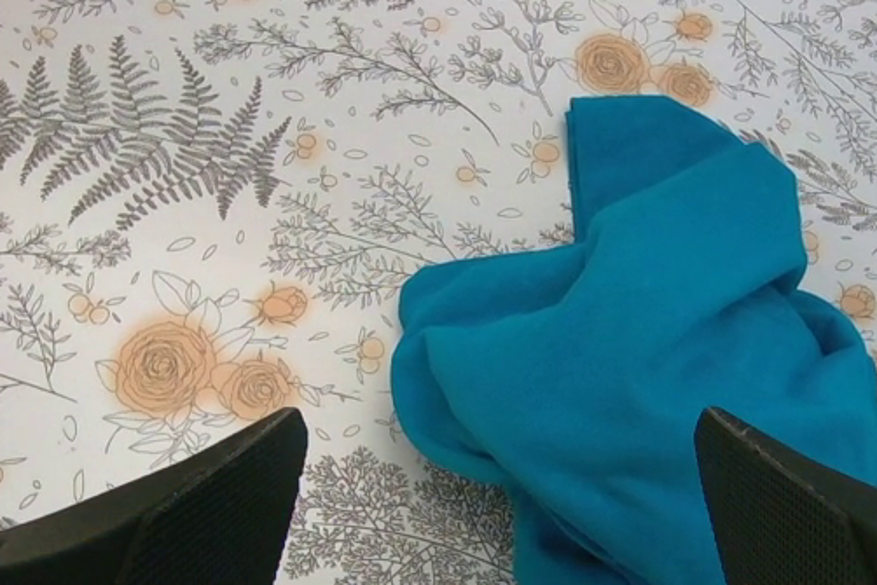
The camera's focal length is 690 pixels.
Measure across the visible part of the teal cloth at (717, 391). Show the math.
Real size ≈ 14.2 cm
Edges: (516, 516), (840, 316)
Size in pixels = √((840 − 516)² + (516 − 316)²) = 381 px
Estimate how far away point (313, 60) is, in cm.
34.4
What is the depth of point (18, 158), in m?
0.31
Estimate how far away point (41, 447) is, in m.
0.28
